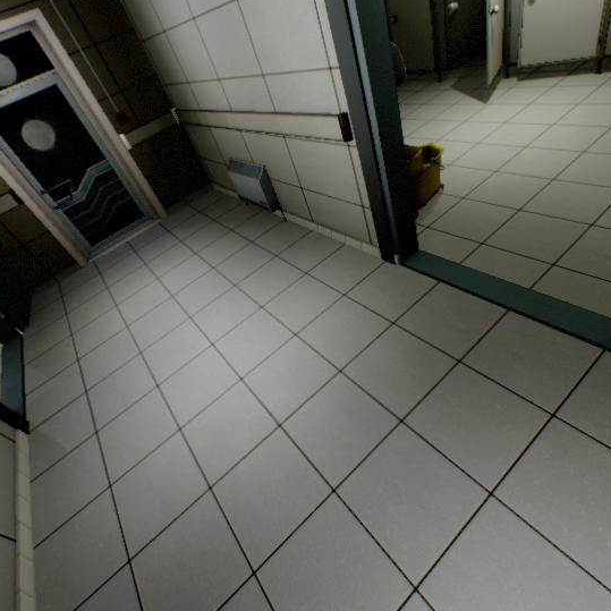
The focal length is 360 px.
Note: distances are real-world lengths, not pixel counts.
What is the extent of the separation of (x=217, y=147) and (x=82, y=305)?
244 cm

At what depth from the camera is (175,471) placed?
7.25 feet

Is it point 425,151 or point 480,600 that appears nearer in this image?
point 480,600

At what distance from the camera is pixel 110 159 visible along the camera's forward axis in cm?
459

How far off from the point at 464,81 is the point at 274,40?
14.3 ft

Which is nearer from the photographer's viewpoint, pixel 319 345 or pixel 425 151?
pixel 319 345

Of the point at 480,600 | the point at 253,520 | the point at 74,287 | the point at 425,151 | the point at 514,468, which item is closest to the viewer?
the point at 480,600

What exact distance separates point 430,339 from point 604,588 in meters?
1.27

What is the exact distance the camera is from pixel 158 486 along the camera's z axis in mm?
2171

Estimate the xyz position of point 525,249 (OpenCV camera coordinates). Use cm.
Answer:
(157, -40, 260)

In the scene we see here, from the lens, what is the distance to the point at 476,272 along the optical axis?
255 cm

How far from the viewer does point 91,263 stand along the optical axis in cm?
482

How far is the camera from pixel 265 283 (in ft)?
10.7

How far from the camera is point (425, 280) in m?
2.69

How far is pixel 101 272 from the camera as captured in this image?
452 centimetres

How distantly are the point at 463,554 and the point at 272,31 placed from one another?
307 centimetres

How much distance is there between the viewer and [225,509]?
77.2 inches

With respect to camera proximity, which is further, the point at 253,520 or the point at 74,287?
the point at 74,287

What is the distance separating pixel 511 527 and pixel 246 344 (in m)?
1.89

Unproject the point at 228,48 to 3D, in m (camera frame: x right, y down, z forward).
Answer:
(-0.63, -2.11, 2.84)

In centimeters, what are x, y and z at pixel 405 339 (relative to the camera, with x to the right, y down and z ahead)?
(64, 21, 237)

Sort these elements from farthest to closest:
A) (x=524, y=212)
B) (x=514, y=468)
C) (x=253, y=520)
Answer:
1. (x=524, y=212)
2. (x=253, y=520)
3. (x=514, y=468)

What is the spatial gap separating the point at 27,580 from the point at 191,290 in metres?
2.29
